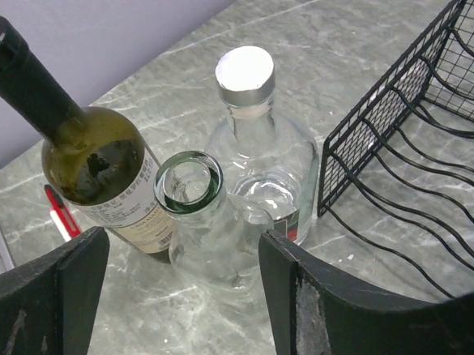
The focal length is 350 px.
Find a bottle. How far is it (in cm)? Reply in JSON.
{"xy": [100, 165], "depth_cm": 23.3}
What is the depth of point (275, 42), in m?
0.504
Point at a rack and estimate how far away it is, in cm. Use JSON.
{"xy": [427, 154], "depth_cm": 38.4}
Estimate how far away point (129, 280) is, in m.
0.406
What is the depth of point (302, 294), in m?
0.086
